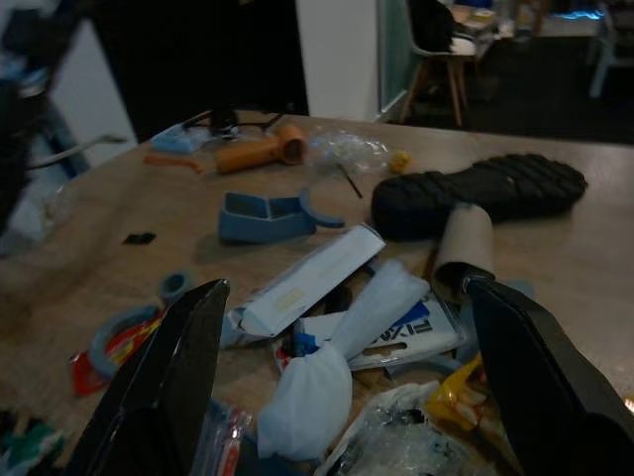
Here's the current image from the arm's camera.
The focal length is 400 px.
The white wrapper at column 311, row 405 vs the spot at column 422, row 167: is the first one farther from the camera? (yes/no)
Answer: no
Depth of the spot at column 356, row 194 from the viewer? No need to be exact.
Answer: The depth is 46 cm.
Is the spot at column 420, row 178 located more distant from the camera compared to the spot at column 321, row 339? (yes/no)
Answer: yes
20 cm: is the spot at column 203, row 239 farther than that from the camera? (yes/no)
Answer: yes
